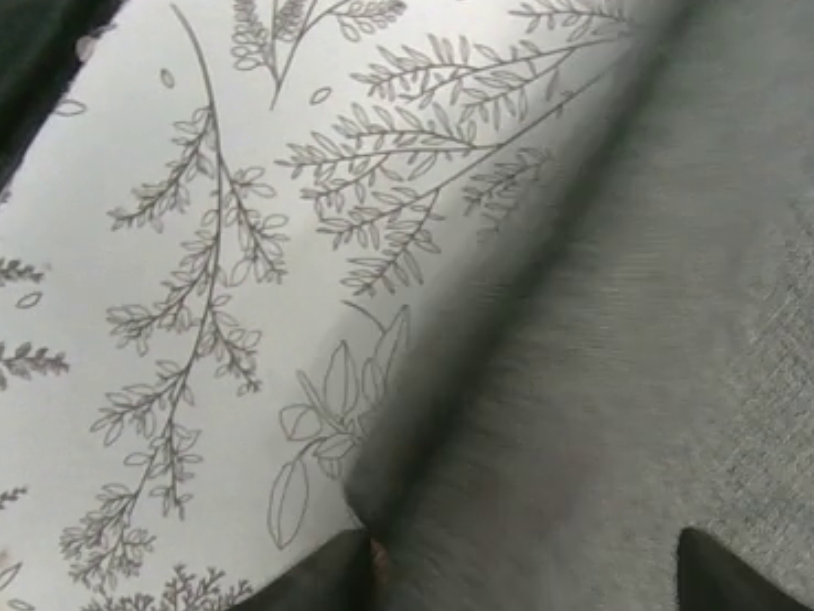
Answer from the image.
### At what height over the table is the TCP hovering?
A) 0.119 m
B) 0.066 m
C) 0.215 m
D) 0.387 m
B)

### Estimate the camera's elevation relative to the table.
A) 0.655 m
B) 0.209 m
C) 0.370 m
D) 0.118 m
B)

